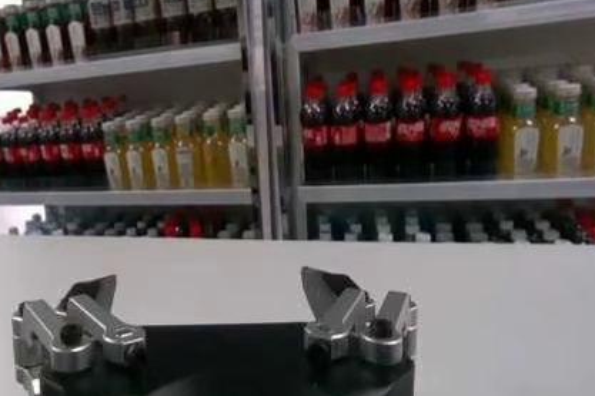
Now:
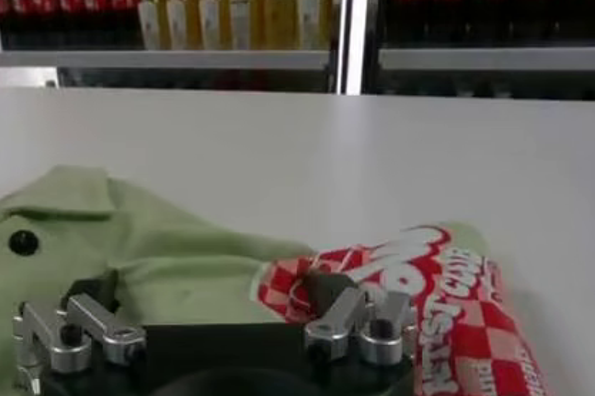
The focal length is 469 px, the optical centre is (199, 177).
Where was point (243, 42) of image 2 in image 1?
[188, 182]
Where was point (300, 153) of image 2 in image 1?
[156, 290]
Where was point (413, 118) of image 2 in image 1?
[250, 260]
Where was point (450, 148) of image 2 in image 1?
[257, 284]
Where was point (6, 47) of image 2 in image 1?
out of view
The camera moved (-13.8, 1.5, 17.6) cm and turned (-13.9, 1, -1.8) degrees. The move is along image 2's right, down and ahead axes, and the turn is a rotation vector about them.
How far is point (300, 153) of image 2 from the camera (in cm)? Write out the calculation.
In image 1: (156, 290)
Lens distortion: small
Corrected for the turn = (156, 290) rotated by (13.9, -1, 1.8) degrees = (147, 173)
Parallax in x = 147 − 300 = -153 px
Pixels from centre = 147 − 199 = -52 px
Depth = (focal length × move right − pixels from centre × move ahead) ÷ parallax = (469 × (-13.8) − (-52) × 17.6) ÷ (-153) = (-6472.2 − (-915.2)) ÷ (-153) = -5557 ÷ (-153) = 36.3 cm
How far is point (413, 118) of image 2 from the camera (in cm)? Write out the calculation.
In image 1: (250, 260)
Lens distortion: small
Corrected for the turn = (250, 260) rotated by (13.9, -1, 1.8) degrees = (240, 147)
Parallax in x = 240 − 413 = -173 px
Pixels from centre = 240 − 199 = 41 px
Depth = (focal length × move right − pixels from centre × move ahead) ÷ parallax = (469 × (-13.8) − 41 × 17.6) ÷ (-173) = (-6472.2 − 721.6) ÷ (-173) = -7193.8 ÷ (-173) = 41.6 cm
